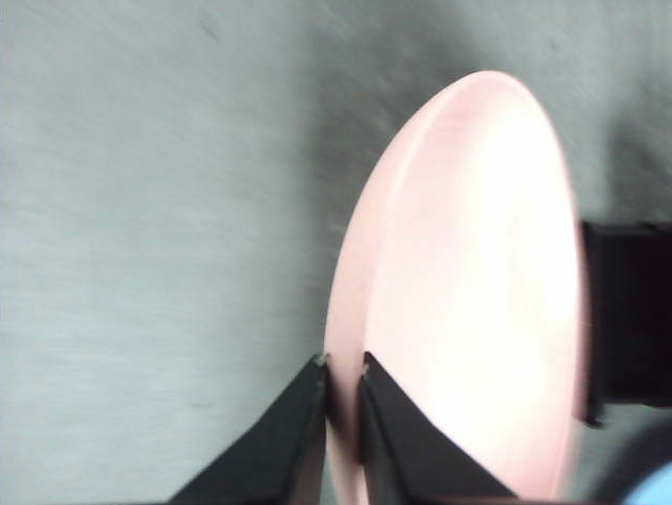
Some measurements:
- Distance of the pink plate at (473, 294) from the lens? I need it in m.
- Somewhere near 0.214m.
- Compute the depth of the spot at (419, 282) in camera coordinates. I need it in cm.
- Approximately 18.1cm.
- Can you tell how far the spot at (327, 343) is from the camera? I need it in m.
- About 0.125m from the camera.
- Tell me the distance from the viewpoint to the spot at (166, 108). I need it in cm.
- Maybe 32.8cm.
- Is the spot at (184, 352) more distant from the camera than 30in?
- no
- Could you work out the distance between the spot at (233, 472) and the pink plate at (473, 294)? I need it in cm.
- Roughly 16.1cm in a straight line.
